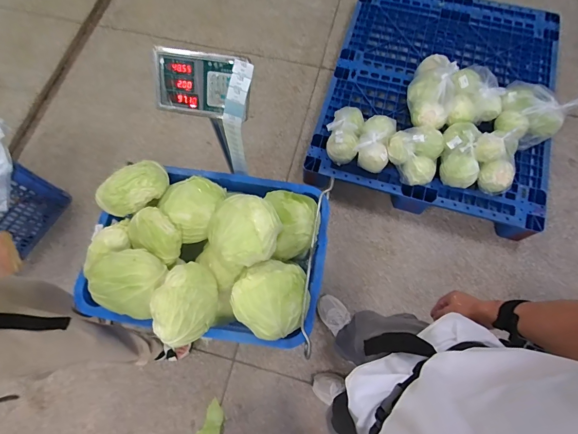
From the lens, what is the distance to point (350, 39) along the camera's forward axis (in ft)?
5.445

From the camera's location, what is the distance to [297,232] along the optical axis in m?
0.909

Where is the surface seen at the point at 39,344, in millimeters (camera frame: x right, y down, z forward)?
(-567, 289, 757)

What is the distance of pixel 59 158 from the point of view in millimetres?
1621

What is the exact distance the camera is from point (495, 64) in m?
1.576

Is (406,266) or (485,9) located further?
(485,9)

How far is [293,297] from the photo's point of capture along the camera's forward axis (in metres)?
0.818

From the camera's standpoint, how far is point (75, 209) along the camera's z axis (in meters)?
1.567

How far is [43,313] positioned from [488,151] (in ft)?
4.855

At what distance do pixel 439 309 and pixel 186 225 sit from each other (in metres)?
0.651

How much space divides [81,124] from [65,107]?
6.05 inches

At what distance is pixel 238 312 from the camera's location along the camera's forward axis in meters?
0.833

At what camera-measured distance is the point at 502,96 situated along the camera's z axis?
137.2cm

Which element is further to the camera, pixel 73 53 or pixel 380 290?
pixel 73 53

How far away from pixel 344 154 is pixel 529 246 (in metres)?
0.860

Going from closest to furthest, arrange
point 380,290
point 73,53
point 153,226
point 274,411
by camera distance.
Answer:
point 153,226 → point 274,411 → point 380,290 → point 73,53

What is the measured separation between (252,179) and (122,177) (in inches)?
14.39

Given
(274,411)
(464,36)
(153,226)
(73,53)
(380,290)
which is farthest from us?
(73,53)

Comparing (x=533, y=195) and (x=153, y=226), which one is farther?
(x=533, y=195)

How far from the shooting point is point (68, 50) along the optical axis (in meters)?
1.847

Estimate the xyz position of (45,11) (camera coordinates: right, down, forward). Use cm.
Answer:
(-144.2, -122.0, 197.9)

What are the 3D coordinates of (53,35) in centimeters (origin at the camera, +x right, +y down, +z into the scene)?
(-135.3, -104.3, 191.4)

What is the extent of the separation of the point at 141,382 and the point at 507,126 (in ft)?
5.803
